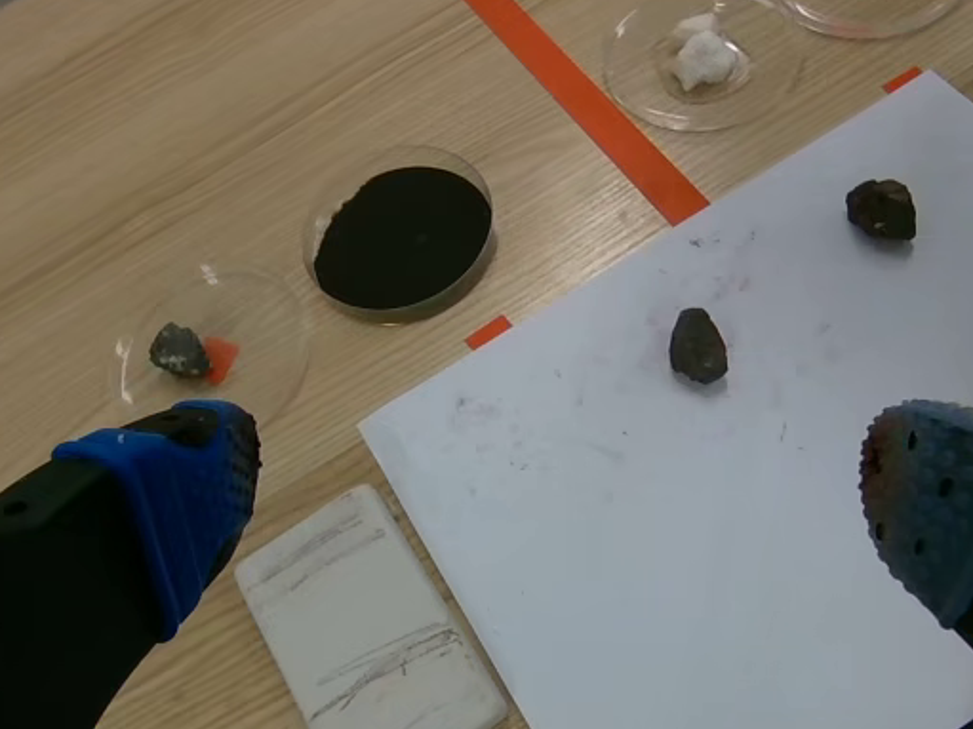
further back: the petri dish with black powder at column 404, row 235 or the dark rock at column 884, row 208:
petri dish with black powder
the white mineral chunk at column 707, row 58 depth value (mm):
337
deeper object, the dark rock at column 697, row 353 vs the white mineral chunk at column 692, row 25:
white mineral chunk
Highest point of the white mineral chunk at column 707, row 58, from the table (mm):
16
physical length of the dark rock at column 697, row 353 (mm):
29
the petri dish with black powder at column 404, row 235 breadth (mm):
89
